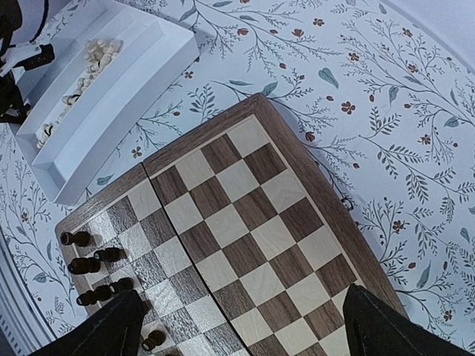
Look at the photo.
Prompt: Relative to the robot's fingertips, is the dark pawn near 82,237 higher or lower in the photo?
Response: The dark pawn near 82,237 is higher in the photo.

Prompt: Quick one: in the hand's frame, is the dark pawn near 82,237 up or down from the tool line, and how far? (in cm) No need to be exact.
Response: The TCP, moving up or down in the end effector's frame to center on the dark pawn near 82,237, needs to go 7 cm down.

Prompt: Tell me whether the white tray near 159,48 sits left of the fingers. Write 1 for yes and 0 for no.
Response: 1

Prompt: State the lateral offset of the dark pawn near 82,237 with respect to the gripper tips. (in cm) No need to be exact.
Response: 16 cm to the left, roughly.

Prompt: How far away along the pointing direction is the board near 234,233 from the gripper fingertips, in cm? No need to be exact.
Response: Roughly 12 cm ahead of the tips.

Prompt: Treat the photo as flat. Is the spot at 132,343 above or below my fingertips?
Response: The spot at 132,343 appears below the fingertips in the photo.

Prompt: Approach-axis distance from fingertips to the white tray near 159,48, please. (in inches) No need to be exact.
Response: That'd be 12 in.

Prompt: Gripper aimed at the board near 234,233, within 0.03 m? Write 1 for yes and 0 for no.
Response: 0

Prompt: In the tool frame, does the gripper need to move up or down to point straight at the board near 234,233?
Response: In the gripper frame, the vertical direction toward the board near 234,233 is down.

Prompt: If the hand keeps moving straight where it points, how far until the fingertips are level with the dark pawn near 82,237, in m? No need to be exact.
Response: Something like 0.11 m.

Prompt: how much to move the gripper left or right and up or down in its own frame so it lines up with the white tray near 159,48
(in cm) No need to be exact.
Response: The gripper should go 11 cm to the left and 12 cm up.

